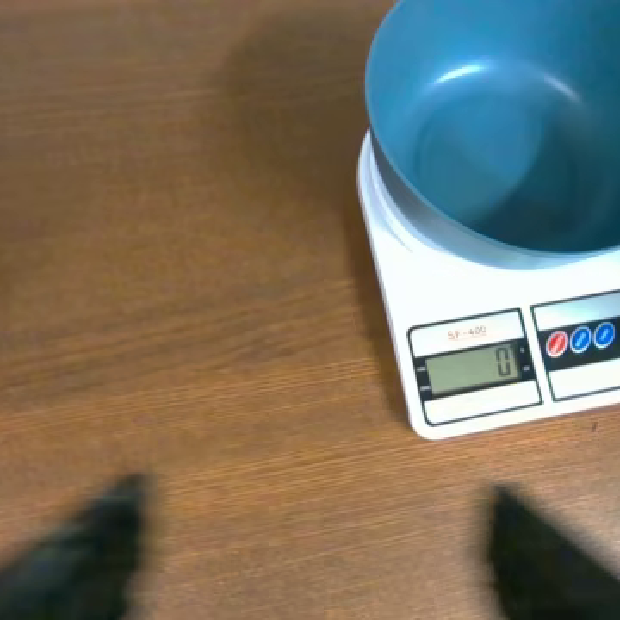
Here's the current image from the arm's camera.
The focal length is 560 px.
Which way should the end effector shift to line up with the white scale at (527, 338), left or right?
right
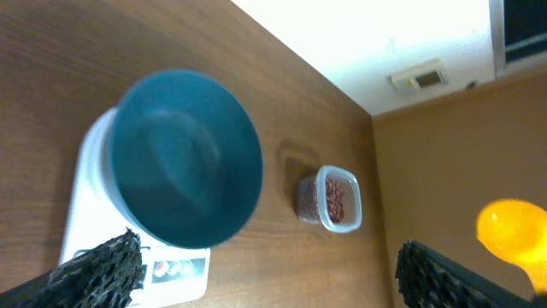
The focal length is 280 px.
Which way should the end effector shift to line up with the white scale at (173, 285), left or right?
left
